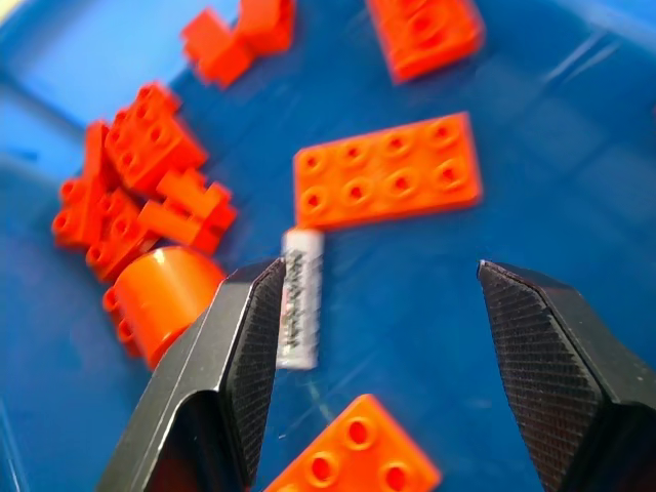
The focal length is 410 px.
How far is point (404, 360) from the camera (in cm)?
12.5
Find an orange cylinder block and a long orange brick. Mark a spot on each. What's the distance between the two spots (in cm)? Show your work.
Orange cylinder block: pixel (162, 300), depth ≈ 12.9 cm
Long orange brick: pixel (388, 182), depth ≈ 13.3 cm
Gap across the image ≈ 8.2 cm
Depth gap = 13.3 − 12.9 = 0.4 cm
Total distance = √(gap across the image² + depth gap²) = √(8.2² + 0.4²) = 8.2 cm
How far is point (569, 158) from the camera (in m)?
0.125
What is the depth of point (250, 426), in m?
0.068
